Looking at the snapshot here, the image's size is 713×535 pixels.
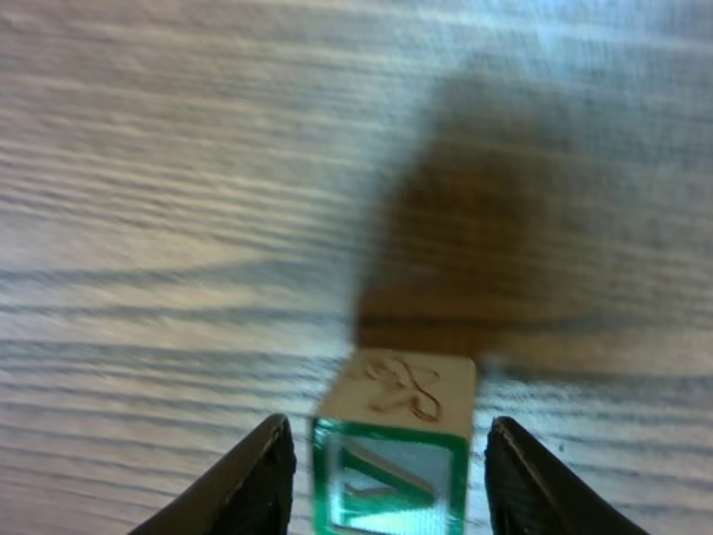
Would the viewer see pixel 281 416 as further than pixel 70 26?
No

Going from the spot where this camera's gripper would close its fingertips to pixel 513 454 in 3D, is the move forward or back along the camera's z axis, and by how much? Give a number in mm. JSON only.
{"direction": "back", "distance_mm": 19}

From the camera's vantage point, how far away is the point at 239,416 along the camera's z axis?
13.3 cm

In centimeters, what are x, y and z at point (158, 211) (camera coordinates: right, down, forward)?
(-4.9, -1.4, 12.2)

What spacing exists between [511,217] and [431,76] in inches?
1.31

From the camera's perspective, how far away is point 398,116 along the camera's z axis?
101 millimetres

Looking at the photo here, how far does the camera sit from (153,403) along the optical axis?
0.139m

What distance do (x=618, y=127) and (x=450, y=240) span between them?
1.56 inches

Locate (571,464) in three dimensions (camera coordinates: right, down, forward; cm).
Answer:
(5.1, 4.7, 11.1)

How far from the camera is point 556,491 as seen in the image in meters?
0.062

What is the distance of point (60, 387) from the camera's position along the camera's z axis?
0.147m

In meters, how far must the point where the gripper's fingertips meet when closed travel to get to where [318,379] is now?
0.033

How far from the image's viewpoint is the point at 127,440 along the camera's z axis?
146 millimetres

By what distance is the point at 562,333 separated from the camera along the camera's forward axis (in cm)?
10.3

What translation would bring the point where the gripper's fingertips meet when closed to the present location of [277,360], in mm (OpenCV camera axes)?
(-26, -11, 30)

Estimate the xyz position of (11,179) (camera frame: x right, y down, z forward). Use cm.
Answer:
(-9.0, -2.3, 13.1)

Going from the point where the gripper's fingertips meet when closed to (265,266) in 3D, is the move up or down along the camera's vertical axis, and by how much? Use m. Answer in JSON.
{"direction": "up", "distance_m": 0.035}

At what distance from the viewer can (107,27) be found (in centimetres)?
11.3

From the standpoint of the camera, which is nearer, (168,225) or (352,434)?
(352,434)

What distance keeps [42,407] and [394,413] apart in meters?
0.120

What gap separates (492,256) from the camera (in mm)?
103

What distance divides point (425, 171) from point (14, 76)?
10.4 centimetres

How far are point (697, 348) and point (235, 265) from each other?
0.105 meters
